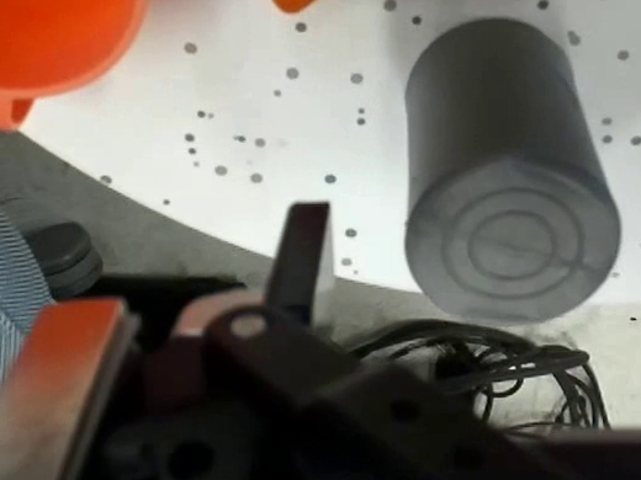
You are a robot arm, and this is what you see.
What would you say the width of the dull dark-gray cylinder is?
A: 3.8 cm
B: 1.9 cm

A

